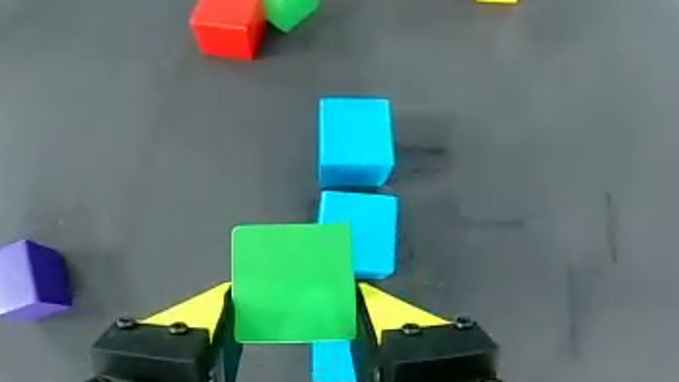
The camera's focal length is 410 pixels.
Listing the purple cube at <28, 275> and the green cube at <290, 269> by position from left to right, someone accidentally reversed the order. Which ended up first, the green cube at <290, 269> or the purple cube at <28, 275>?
the green cube
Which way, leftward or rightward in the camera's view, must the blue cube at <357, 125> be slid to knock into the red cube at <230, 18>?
leftward
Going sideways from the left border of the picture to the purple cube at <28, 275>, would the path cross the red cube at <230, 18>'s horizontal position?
no
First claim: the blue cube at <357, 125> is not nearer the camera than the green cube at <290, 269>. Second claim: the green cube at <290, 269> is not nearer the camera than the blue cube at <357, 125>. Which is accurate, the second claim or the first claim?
the first claim
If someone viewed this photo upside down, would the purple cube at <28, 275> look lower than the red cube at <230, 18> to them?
no
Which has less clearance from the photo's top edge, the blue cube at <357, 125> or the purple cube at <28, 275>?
the blue cube
